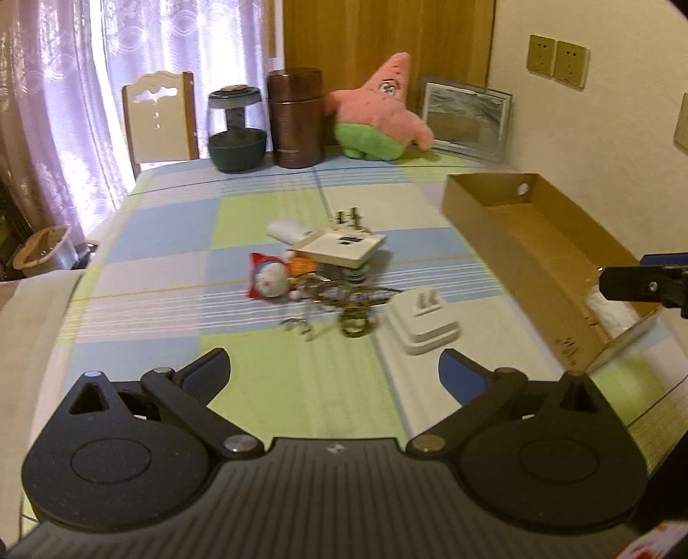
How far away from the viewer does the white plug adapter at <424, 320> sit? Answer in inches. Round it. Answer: Around 12 in.
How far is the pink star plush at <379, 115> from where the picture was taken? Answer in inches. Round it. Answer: Around 22 in.
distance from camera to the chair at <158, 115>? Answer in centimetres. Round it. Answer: Around 105 cm.
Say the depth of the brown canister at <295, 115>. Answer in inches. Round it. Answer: Around 22 in.
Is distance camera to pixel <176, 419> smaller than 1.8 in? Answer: No.
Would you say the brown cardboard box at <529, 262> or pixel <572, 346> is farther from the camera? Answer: The brown cardboard box at <529, 262>.
